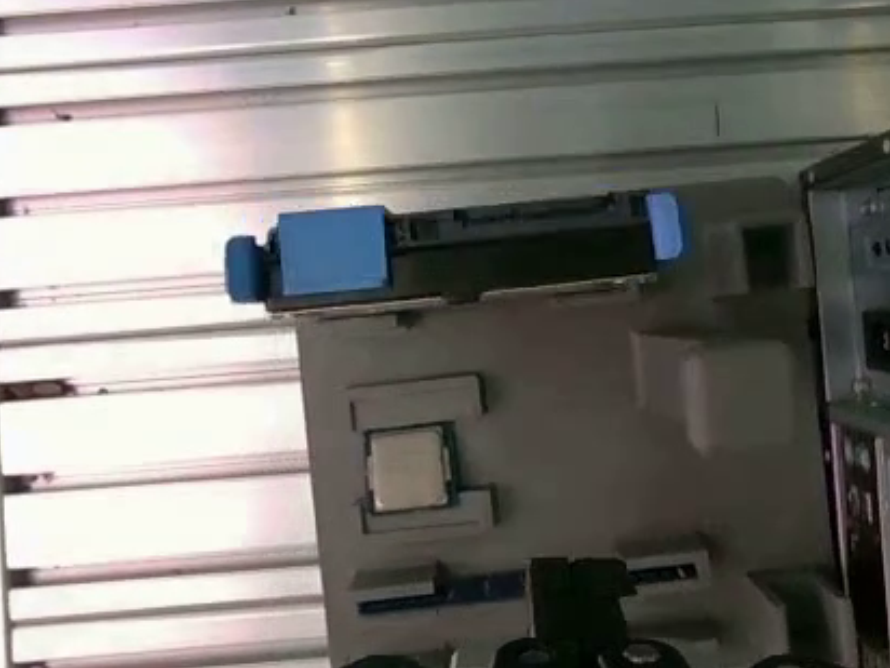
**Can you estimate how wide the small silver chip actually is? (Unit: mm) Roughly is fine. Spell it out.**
Thirty-four millimetres

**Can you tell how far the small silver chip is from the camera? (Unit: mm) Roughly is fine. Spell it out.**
Three hundred fifty-four millimetres

